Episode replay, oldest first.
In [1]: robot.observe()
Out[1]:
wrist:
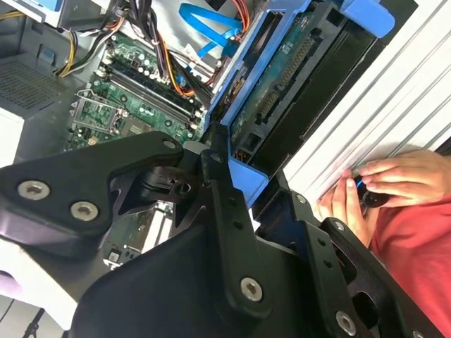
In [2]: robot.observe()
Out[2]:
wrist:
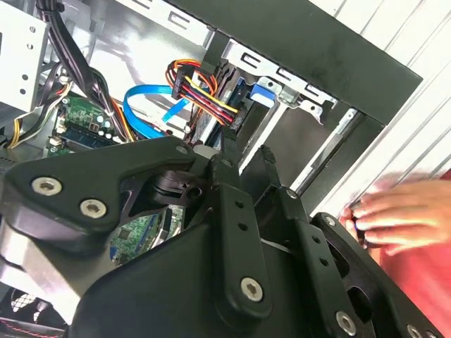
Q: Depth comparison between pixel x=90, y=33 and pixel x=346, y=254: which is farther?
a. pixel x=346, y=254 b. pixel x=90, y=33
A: b.
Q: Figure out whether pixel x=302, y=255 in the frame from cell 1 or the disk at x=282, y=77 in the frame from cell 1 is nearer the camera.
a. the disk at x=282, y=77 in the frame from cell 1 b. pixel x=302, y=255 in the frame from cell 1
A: b.
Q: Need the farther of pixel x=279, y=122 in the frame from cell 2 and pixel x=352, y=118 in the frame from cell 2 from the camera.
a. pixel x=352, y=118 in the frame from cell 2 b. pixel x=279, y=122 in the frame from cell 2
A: b.
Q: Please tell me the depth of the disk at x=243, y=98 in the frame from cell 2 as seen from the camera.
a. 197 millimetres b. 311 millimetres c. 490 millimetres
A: a.
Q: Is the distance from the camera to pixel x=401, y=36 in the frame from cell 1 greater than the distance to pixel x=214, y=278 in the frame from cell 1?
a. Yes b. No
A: a.
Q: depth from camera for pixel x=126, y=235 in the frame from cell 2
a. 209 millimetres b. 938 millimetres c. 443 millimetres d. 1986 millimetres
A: c.
